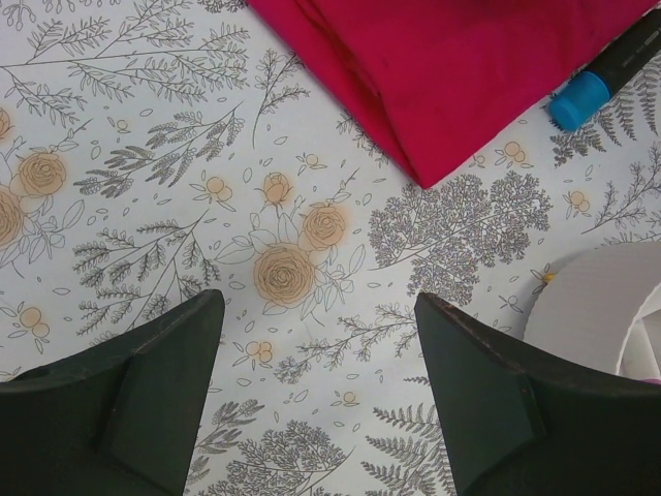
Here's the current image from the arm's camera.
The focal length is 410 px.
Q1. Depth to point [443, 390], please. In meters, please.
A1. 0.118

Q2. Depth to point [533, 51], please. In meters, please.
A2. 0.260

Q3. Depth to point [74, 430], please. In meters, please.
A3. 0.062

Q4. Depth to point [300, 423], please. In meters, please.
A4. 0.266

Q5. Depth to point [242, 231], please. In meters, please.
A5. 0.259

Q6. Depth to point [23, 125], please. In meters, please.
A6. 0.243

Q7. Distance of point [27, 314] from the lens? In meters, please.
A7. 0.246

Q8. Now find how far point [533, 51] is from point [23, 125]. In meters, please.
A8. 0.324

